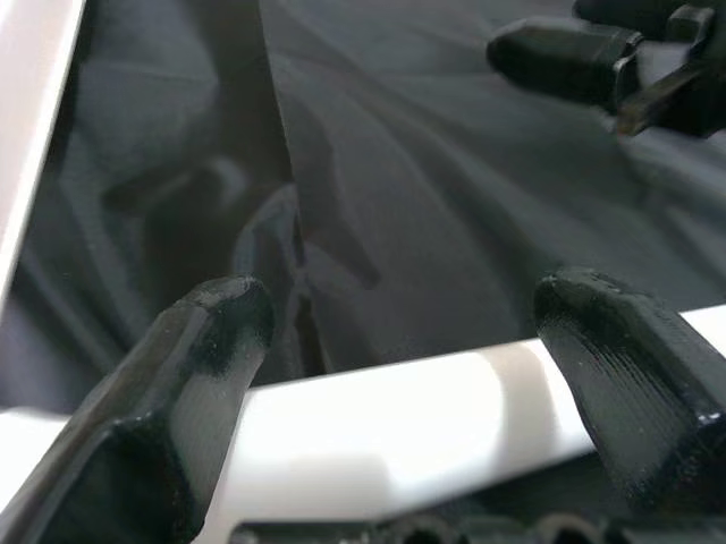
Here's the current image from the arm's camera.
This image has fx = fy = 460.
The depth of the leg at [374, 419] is 10 cm.
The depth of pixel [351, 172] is 26 cm.
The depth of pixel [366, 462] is 10 cm.
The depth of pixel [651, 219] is 28 cm.
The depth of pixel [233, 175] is 25 cm.
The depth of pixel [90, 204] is 21 cm.
